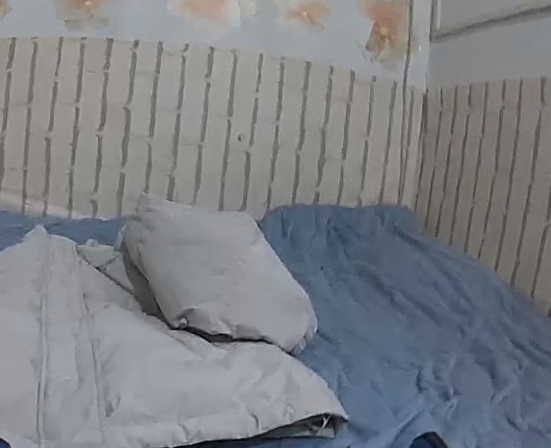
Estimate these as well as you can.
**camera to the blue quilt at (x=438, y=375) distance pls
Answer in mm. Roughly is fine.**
Seen from the camera, the blue quilt at (x=438, y=375) lies at a depth of 682 mm.

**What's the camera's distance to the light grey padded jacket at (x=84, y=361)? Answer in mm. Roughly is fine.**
The light grey padded jacket at (x=84, y=361) appears at a camera distance of 487 mm.

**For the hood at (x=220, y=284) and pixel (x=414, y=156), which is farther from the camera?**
In this photo, of the hood at (x=220, y=284) and pixel (x=414, y=156), the more distant one is pixel (x=414, y=156).

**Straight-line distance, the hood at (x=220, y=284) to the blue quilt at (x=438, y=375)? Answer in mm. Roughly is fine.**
The estimated distance from the blue quilt at (x=438, y=375) to the hood at (x=220, y=284) is 364 mm.

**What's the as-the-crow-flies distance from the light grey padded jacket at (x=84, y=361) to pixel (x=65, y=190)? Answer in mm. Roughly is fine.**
The actual distance between the light grey padded jacket at (x=84, y=361) and pixel (x=65, y=190) is close to 1156 mm.

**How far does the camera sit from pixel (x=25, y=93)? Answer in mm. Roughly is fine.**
The camera depth at pixel (x=25, y=93) is 1412 mm.

